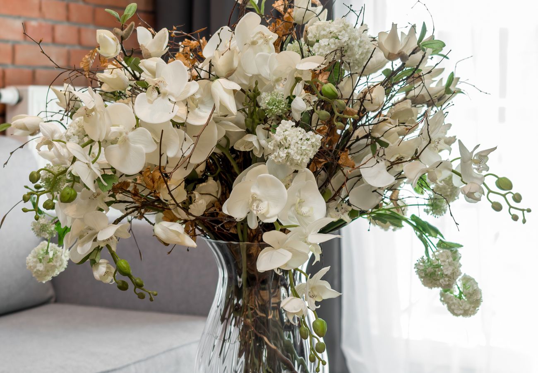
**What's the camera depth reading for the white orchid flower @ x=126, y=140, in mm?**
1102

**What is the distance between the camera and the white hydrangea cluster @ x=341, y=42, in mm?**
1156

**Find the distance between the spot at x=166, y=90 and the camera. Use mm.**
1110

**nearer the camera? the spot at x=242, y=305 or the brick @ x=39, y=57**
spot at x=242, y=305

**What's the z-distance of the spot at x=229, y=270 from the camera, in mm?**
1282

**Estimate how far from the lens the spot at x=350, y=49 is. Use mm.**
1162

